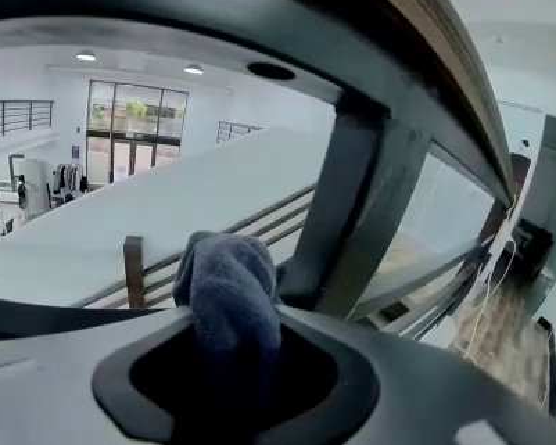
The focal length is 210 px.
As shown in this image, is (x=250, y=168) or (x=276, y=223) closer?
(x=250, y=168)

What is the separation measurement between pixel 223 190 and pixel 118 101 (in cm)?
635.8

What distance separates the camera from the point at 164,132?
5.783 m

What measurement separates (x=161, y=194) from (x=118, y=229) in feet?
1.453

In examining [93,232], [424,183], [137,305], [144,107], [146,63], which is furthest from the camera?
[144,107]

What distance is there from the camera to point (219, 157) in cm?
144.5

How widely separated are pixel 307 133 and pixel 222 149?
73.8 centimetres

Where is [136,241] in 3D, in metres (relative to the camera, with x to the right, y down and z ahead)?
(-1.045, 0.164, 1.345)

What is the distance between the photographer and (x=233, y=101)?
18.160 feet

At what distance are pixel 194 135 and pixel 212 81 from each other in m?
1.866

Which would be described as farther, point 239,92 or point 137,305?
point 239,92

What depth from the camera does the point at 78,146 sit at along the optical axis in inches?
174.12

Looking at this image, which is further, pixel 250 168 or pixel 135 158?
pixel 135 158

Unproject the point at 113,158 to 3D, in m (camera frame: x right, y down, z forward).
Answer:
(-5.307, -2.018, 5.302)

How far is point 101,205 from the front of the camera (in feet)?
3.864

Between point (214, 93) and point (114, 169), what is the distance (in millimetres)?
4224

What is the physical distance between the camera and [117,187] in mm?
1185

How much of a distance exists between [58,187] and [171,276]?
6.598m

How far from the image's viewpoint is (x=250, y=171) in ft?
5.242

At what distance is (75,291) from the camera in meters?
1.308

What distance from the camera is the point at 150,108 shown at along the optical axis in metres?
5.234

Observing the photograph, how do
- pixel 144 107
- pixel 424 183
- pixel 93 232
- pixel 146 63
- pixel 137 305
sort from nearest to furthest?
1. pixel 93 232
2. pixel 137 305
3. pixel 424 183
4. pixel 146 63
5. pixel 144 107

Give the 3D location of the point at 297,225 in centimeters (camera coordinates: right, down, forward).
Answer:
(18.7, 2.7, 201.8)
